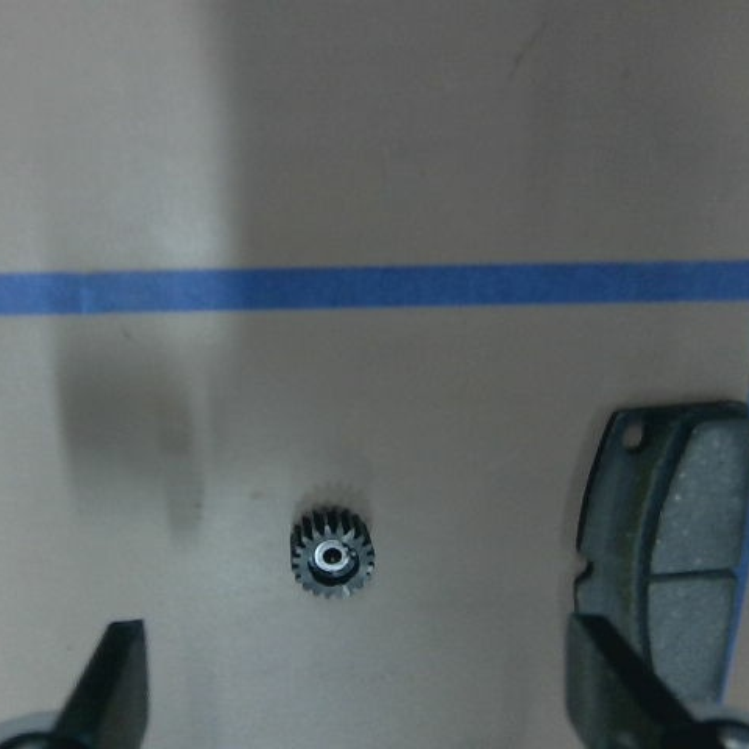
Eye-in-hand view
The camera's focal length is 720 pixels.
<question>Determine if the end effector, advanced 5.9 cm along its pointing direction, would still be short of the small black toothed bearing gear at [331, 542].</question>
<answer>No</answer>
